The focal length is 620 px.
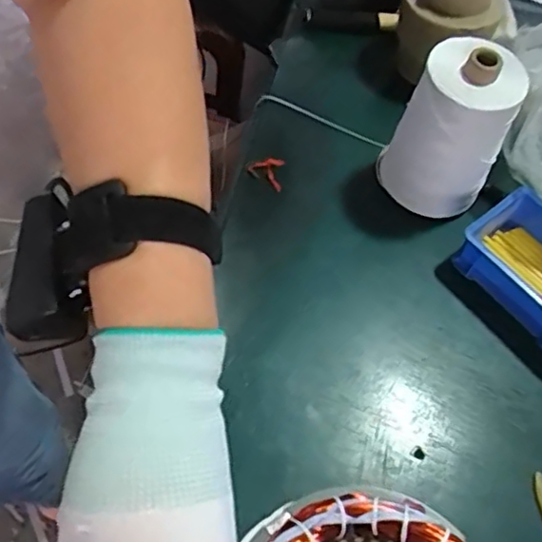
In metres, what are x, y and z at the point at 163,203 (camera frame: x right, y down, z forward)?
(-0.049, -0.030, 0.280)

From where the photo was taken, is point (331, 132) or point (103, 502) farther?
point (331, 132)

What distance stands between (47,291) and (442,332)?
379mm

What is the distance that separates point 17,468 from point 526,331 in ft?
1.848

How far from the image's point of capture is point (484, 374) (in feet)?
1.800

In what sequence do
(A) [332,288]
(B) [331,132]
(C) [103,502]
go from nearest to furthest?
(C) [103,502] → (A) [332,288] → (B) [331,132]

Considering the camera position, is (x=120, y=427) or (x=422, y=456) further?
(x=422, y=456)

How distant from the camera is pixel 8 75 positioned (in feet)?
5.500

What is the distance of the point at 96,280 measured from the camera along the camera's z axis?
0.894ft

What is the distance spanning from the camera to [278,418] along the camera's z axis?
52.7 centimetres

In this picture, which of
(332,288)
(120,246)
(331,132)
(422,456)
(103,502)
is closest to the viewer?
(103,502)

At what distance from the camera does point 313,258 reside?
23.69 inches

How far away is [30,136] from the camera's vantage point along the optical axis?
1.627 metres

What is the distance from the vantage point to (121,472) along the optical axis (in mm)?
242

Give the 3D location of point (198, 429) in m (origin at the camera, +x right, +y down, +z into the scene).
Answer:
(-0.031, 0.067, 0.265)

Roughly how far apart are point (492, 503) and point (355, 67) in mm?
498

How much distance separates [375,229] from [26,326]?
38.9 cm

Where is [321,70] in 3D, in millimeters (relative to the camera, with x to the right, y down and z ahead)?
(61, -238, 720)

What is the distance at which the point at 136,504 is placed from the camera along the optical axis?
23.6 centimetres

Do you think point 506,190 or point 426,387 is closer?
point 426,387

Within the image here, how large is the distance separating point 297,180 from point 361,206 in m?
0.073

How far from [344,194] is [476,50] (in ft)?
0.652

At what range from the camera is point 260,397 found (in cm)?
53.6
